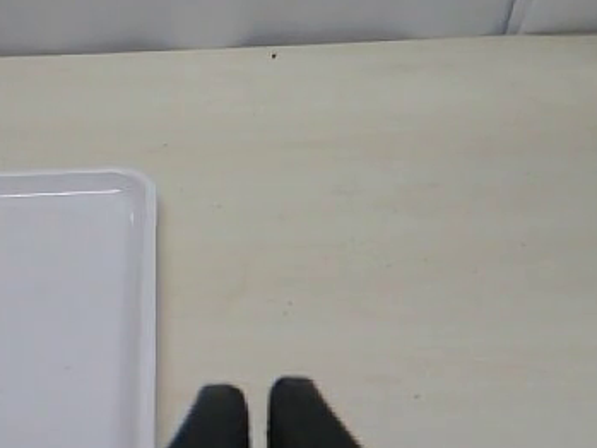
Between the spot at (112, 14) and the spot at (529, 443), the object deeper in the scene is the spot at (112, 14).
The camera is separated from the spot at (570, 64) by six hundred fifty-four millimetres.
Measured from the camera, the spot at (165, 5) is six hundred sixty-two millimetres away.
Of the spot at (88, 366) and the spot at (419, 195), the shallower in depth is the spot at (88, 366).
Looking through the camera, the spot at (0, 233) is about four hundred thirty-five millimetres away.
